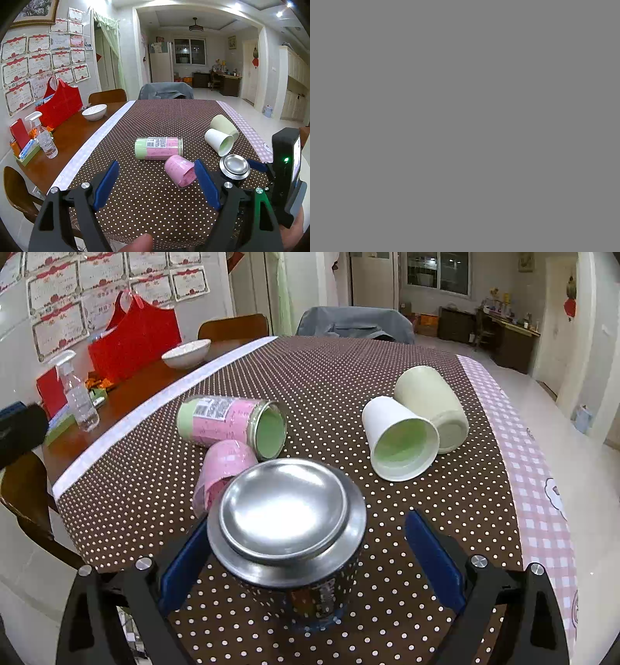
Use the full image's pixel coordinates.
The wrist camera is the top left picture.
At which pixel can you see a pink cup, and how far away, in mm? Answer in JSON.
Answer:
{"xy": [179, 171], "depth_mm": 248}

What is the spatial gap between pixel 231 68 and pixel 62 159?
515.2 cm

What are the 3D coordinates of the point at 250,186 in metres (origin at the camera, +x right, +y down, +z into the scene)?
(0.255, 0.150, 0.215)

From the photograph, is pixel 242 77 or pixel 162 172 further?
pixel 242 77

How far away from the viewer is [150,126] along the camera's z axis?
1.740ft

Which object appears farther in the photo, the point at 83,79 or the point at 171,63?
the point at 171,63

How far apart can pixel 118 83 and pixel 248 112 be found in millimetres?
3149

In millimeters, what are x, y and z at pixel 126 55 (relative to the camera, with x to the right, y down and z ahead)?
(-601, -1492, 2037)

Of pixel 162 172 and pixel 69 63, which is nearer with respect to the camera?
pixel 162 172

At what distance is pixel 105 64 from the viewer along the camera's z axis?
79.08 inches

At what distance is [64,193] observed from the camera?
6.1 centimetres

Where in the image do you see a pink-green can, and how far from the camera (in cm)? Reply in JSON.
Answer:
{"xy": [158, 148], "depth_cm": 31.2}

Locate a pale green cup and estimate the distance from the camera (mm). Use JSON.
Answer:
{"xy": [223, 124], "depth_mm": 375}

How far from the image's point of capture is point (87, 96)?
126.0 centimetres

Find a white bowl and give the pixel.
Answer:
(95, 112)

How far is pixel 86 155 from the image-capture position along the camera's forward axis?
379 millimetres

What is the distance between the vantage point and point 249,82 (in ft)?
9.151

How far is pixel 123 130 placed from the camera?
0.518 m

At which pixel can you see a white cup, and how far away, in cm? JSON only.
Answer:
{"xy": [219, 141], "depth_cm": 31.4}

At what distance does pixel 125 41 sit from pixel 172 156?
8.302 ft

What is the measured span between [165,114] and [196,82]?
14.385 feet

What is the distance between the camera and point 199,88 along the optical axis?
423.4 centimetres
